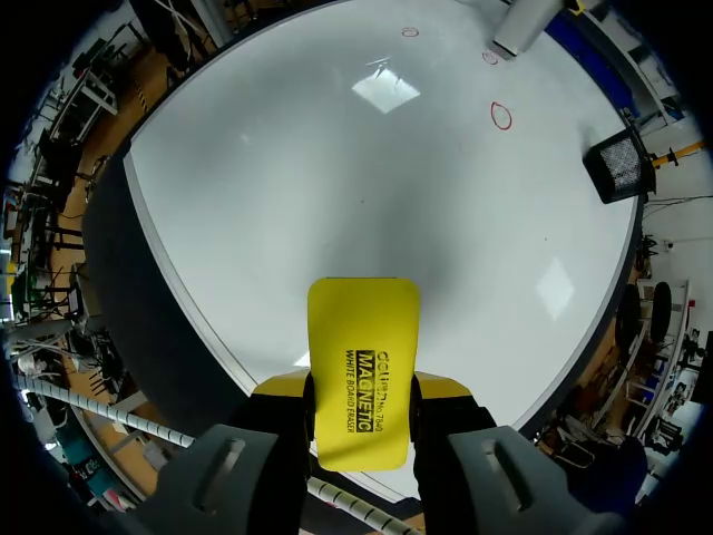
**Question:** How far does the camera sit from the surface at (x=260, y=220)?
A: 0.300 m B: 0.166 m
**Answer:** B

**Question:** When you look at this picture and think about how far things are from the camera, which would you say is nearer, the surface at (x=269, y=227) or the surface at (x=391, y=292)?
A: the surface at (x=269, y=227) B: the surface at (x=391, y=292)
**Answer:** B

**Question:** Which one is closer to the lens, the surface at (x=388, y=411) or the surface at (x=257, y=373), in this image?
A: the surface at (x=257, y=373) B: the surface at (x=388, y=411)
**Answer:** B

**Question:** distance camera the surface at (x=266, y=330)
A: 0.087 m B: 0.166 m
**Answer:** B

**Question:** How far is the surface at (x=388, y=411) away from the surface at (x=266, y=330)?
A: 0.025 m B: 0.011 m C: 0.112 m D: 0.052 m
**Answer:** C

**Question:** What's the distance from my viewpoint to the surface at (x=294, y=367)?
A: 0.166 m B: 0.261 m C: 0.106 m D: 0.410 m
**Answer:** A

